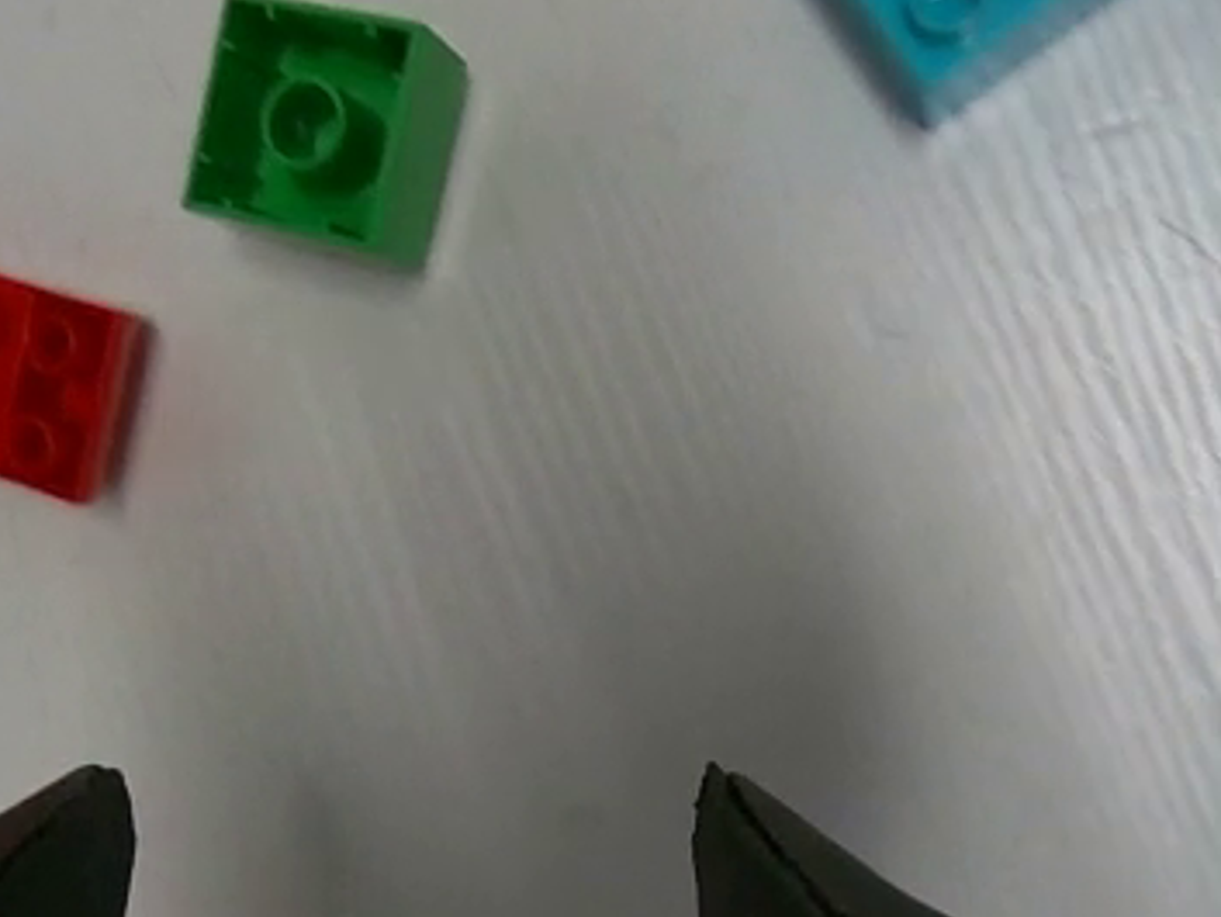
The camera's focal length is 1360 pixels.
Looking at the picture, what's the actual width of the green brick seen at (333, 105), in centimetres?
3.7 centimetres
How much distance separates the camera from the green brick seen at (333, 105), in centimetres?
19.9 centimetres
